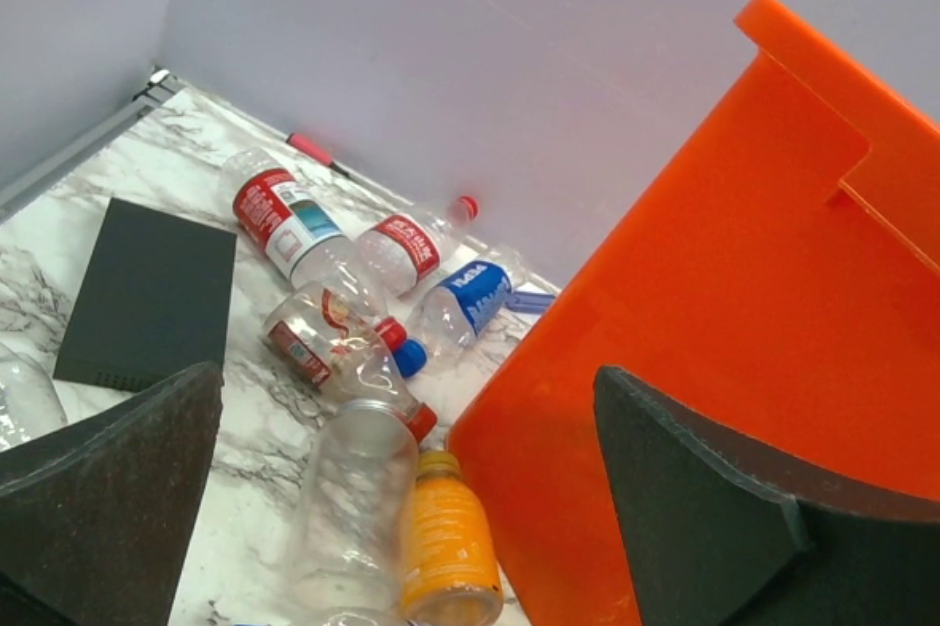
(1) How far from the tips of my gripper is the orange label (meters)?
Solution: It's 0.273 metres.
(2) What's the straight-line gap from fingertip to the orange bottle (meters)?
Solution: approx 0.266 metres
